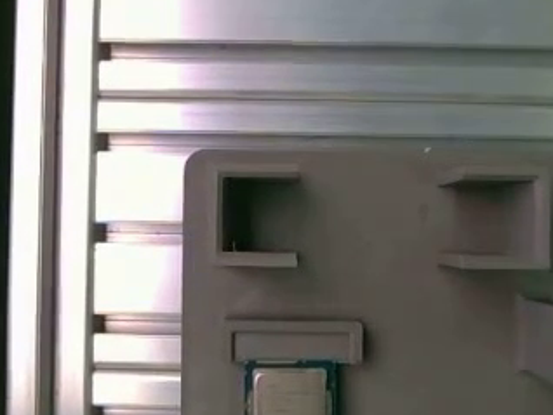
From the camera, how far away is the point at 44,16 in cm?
30.3

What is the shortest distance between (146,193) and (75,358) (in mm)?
79

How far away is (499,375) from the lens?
29.5 centimetres

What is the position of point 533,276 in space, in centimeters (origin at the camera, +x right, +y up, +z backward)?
(11.0, -3.0, -29.7)

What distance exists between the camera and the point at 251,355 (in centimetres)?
28.6

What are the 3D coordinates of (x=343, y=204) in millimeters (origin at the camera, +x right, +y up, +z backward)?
(29, 1, -297)

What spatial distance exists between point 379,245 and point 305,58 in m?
0.09

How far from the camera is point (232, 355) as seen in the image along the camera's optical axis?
0.28m

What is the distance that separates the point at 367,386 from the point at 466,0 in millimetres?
175

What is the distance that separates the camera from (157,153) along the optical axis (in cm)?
30.4

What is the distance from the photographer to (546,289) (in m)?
0.30

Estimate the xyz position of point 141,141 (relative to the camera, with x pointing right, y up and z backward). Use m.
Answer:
(-0.060, 0.030, -0.307)

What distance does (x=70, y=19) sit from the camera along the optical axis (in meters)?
0.30

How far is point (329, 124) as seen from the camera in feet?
1.00

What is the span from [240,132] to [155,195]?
47 millimetres

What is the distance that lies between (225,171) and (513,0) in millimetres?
154

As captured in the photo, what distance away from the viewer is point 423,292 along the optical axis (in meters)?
0.30

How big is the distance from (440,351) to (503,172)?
3.31 inches
